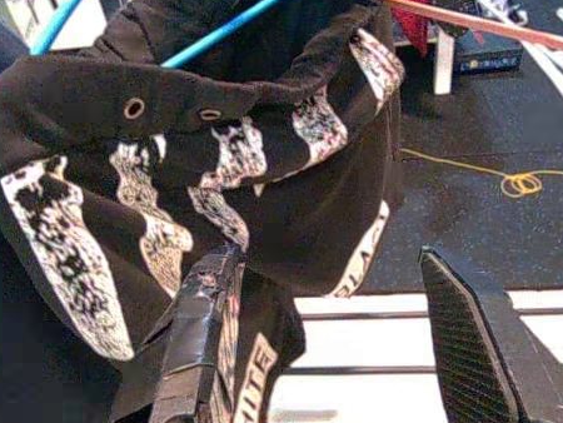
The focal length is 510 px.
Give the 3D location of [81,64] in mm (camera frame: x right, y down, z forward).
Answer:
(-83, -61, 208)

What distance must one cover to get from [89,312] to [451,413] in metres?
0.19

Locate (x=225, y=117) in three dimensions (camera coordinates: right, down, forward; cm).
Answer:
(-2.9, -4.9, 25.7)

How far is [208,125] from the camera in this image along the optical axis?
0.851 feet

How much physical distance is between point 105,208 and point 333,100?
0.15 m

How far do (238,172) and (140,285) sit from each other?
78 mm

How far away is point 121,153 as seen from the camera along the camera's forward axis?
9.45 inches

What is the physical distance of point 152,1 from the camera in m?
0.28

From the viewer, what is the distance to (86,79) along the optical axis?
211 millimetres

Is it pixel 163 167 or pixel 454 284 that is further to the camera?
pixel 163 167

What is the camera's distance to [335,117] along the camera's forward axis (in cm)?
29.9

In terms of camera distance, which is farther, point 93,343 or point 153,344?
point 93,343

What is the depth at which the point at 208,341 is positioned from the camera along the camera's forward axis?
0.255 feet

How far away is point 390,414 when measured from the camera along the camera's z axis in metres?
0.84

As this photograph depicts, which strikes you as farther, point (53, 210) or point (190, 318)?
point (53, 210)

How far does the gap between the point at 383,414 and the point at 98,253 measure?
73.1 cm

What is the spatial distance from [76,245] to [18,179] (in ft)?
0.12

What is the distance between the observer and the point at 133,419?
6.9cm

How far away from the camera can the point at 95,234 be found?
0.23 metres

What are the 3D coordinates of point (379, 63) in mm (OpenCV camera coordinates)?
(60, -91, 305)

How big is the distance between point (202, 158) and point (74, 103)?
0.229ft
